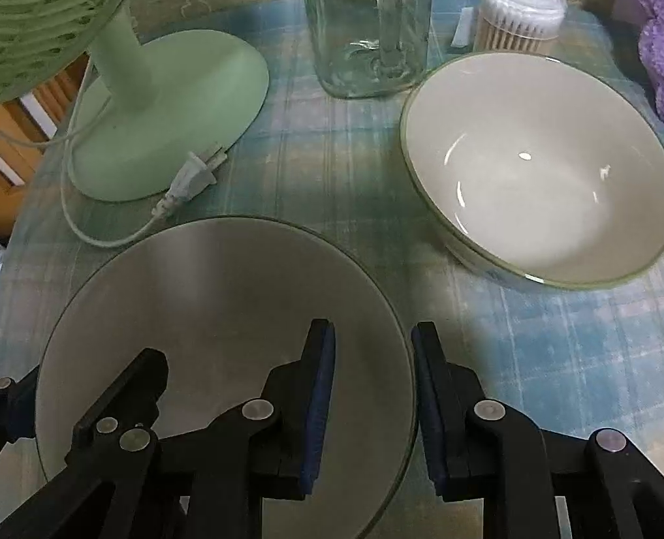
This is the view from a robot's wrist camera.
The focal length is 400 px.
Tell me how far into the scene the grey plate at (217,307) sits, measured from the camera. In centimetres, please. 15.2 centimeters.
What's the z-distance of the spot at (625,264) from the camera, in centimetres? 12.5 centimeters.
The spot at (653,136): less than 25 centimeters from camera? Yes.
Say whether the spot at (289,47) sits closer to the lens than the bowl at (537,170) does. No.
